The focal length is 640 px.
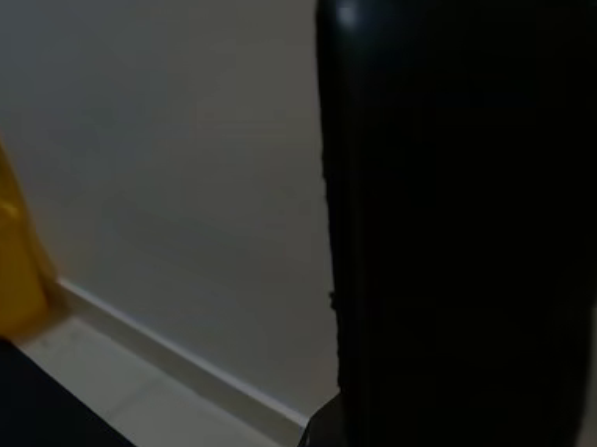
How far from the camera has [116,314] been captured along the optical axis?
120.2 centimetres

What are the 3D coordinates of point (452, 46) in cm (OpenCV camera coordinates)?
(1.3, -1.5, 5.3)

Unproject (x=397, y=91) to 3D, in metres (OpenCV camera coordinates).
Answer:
(0.008, -0.011, 0.053)

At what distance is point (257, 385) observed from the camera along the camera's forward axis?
970mm

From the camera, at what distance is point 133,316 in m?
1.17

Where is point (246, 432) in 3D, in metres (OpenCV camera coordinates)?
(-0.085, 0.340, 1.018)

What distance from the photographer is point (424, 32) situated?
0.05 meters

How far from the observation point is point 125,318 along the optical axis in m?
1.19

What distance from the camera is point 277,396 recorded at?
94.4 centimetres

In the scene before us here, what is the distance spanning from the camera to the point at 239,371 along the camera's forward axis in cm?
98.5

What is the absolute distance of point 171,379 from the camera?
1.15 m

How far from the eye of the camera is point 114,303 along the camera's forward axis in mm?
1200
